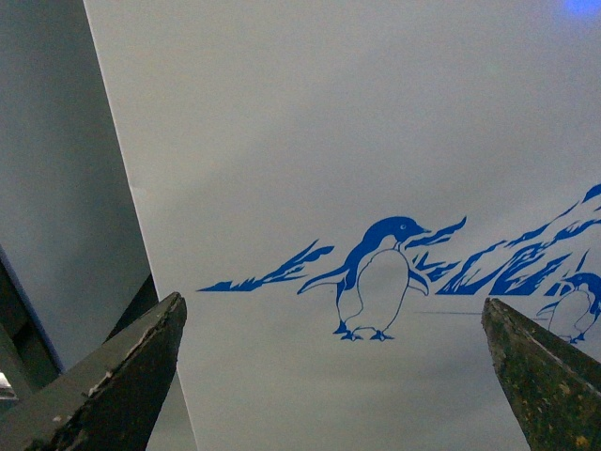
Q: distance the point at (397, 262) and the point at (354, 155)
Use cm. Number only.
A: 9.4
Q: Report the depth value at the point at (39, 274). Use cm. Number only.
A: 49.8
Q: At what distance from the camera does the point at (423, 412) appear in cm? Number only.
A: 37.9
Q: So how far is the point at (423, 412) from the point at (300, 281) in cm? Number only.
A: 20.7
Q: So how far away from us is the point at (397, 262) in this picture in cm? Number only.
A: 28.7
